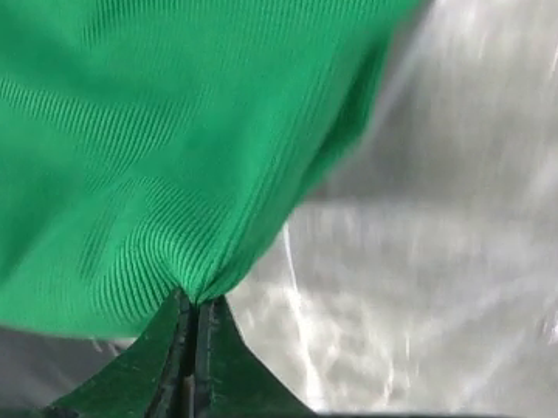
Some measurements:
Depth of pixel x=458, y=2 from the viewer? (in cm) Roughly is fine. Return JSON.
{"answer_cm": 17}
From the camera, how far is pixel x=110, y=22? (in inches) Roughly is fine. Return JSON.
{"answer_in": 8}
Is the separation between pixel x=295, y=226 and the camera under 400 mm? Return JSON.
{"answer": true}
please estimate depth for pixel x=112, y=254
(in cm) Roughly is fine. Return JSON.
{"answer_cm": 15}
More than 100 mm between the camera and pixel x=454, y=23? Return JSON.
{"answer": true}
